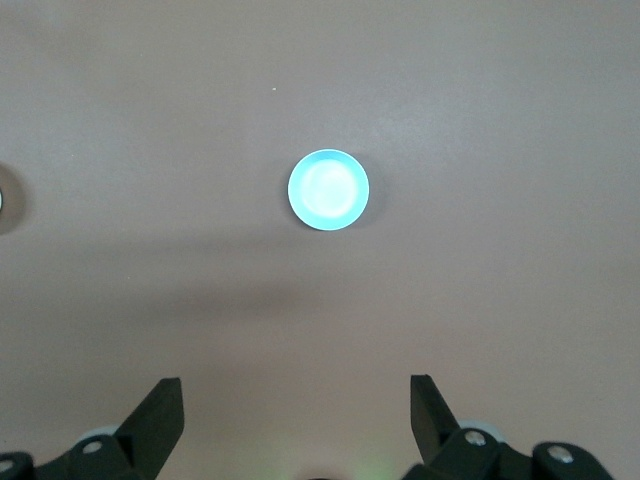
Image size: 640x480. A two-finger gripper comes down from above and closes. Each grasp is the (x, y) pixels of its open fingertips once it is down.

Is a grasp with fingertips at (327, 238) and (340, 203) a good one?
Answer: Yes

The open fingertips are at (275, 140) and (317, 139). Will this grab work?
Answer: No

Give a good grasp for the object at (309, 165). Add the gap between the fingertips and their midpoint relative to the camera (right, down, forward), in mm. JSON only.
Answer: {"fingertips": [[346, 192], [372, 196]], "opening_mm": 41, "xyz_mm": [58, -73, 604]}

